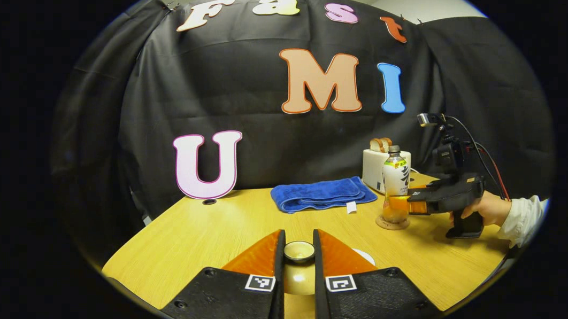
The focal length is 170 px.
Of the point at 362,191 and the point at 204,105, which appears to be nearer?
the point at 362,191

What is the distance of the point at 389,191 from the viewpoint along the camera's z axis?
1.062ft

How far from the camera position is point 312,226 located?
1.297 feet

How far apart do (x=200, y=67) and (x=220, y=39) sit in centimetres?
18.0

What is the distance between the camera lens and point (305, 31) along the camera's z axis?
0.586m

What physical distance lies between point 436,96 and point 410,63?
29.7cm

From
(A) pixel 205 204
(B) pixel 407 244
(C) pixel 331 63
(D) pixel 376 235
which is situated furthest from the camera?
(C) pixel 331 63

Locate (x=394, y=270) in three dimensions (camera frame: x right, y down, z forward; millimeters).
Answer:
(59, 72, 61)

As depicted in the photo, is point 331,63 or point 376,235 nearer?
point 376,235

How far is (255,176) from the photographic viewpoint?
2.457ft

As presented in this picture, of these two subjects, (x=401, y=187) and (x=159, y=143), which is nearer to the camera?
(x=401, y=187)

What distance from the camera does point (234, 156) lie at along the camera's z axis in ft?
2.248

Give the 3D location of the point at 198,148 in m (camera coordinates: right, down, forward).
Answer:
(-0.375, -0.053, 0.679)

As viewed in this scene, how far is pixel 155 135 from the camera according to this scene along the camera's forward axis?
2.019ft

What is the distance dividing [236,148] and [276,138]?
0.177 metres

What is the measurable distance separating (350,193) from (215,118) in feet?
2.077

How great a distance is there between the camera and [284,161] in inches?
29.24

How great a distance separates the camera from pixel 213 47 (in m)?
0.571

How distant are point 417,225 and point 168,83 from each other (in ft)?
3.637

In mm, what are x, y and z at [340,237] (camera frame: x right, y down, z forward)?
(121, 199, 331)

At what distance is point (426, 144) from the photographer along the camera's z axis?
0.754 metres

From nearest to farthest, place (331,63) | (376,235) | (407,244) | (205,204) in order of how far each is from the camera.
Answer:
(407,244), (376,235), (205,204), (331,63)

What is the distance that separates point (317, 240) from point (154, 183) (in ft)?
2.758
